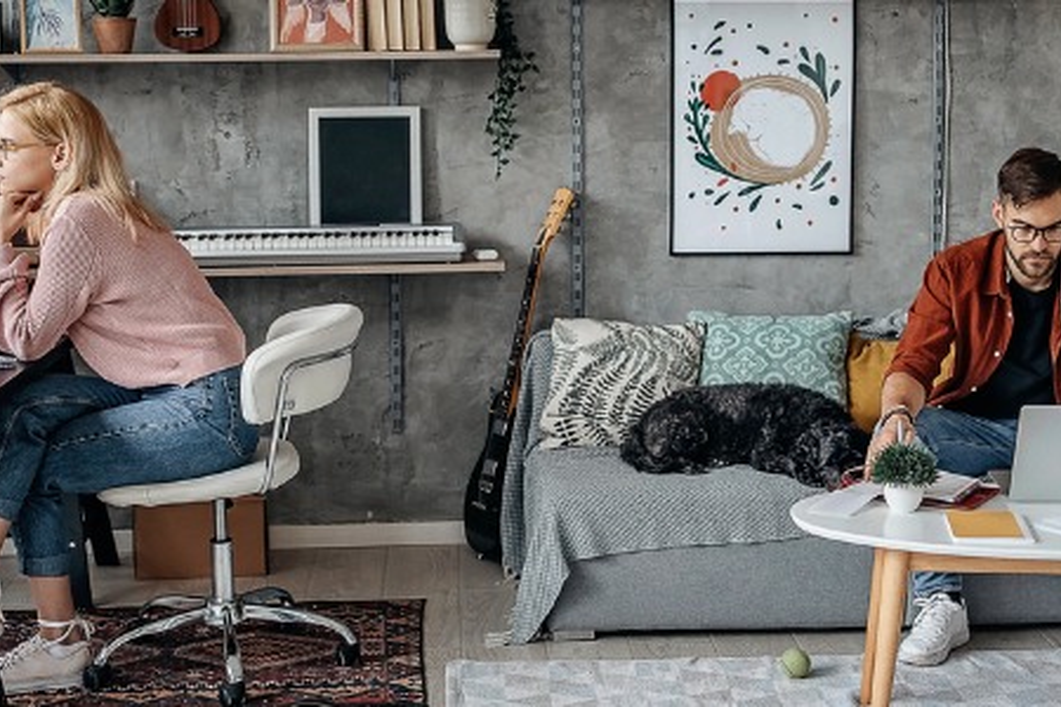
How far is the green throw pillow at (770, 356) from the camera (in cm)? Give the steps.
Edge pixels: (688, 319), (853, 319)
True size ≈ 39.9 cm
Size in pixels = 853 - 688 = 165 px
Focal length ≈ 2120 px
Depth = focal length × true size / size in pixels = 2120 × 39.9 / 165 = 512.7 cm
